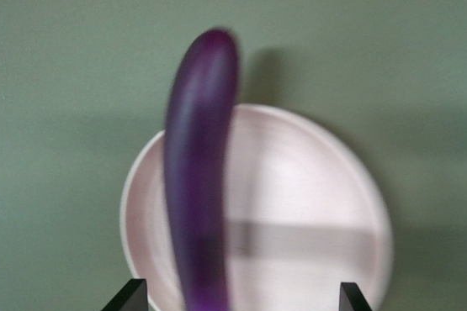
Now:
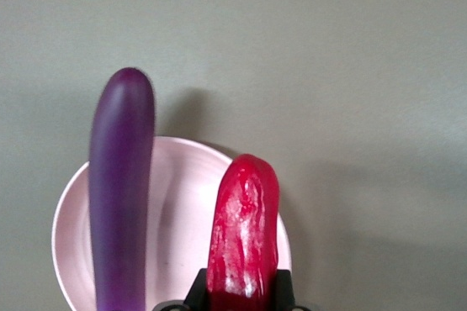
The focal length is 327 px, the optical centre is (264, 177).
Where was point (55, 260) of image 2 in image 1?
[126, 254]
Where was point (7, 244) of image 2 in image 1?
[82, 244]
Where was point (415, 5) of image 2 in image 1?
out of view
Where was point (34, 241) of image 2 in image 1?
[105, 239]
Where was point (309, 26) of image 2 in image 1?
out of view
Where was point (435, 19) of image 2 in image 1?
out of view
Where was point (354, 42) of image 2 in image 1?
out of view
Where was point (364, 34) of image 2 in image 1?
out of view
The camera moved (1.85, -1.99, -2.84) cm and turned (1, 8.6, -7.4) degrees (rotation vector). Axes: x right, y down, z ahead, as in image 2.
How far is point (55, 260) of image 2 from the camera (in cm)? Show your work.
In image 1: (126, 254)
Lens distortion: small
Corrected for the turn = (126, 254) rotated by (-1, -8.6, 7.4) degrees = (53, 243)
Parallax in y = 243 - 260 = -17 px
Pixels from centre = 243 - 177 = 66 px
Depth = (focal length * move down - pixels from centre * move ahead) / parallax = (327 * (-1.99) - 66 * (-2.84)) / (-17) = (-650.73 - (-187.44)) / (-17) = -463.29 / (-17) = 27.3 cm
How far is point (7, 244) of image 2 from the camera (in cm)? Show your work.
In image 1: (82, 244)
Lens distortion: small
Corrected for the turn = (82, 244) rotated by (-1, -8.6, 7.4) degrees = (2, 227)
Parallax in y = 227 - 244 = -17 px
Pixels from centre = 227 - 177 = 50 px
Depth = (focal length * move down - pixels from centre * move ahead) / parallax = (327 * (-1.99) - 50 * (-2.84)) / (-17) = (-650.73 - (-142)) / (-17) = -508.73 / (-17) = 29.9 cm
